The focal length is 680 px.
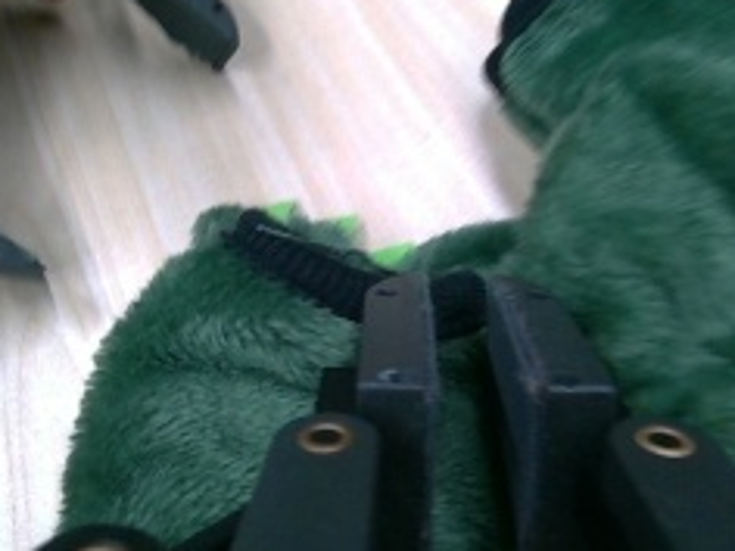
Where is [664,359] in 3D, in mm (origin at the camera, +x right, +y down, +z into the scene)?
(40, 11, 89)

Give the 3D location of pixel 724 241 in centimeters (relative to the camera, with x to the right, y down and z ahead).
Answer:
(5.9, -0.6, 11.0)

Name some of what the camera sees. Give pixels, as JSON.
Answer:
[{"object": "black ribbed cuff", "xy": [331, 263]}]

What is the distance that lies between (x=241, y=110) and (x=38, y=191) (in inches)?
2.52

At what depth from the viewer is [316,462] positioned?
64 millimetres

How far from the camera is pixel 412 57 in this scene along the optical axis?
200 millimetres

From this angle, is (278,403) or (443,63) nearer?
(278,403)

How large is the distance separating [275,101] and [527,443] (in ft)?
0.501

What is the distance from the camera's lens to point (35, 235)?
0.634 feet

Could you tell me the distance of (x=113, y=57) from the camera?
0.225 meters

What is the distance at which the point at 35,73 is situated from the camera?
228 mm

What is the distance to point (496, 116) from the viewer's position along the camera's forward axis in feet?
0.604

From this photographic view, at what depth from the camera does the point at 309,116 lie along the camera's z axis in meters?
0.196

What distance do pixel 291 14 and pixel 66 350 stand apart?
12.4cm

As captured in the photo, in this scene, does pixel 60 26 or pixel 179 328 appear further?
pixel 60 26

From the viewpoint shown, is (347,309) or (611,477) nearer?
(611,477)

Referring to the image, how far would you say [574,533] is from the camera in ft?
0.241

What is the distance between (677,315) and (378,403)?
0.045m
